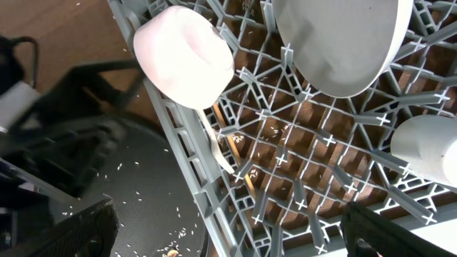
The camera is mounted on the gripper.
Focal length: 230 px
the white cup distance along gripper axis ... 12.4 centimetres
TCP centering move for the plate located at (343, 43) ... right 11.3 centimetres; up 5.3 centimetres
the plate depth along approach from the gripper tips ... 16.9 centimetres
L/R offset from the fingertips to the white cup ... right 19.5 centimetres
